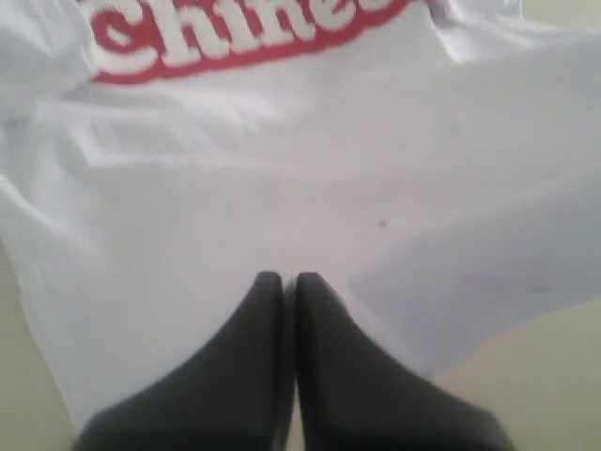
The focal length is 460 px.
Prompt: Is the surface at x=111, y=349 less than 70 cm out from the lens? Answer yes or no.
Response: yes

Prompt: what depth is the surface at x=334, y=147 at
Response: 33.6 cm

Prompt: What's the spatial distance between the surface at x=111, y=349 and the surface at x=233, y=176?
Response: 13.0 cm

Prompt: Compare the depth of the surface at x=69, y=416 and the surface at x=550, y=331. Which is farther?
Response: the surface at x=550, y=331

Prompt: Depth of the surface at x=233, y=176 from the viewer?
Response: 31.6 cm

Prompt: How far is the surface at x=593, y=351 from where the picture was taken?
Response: 32.8 cm

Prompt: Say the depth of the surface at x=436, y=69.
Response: 36.0 cm

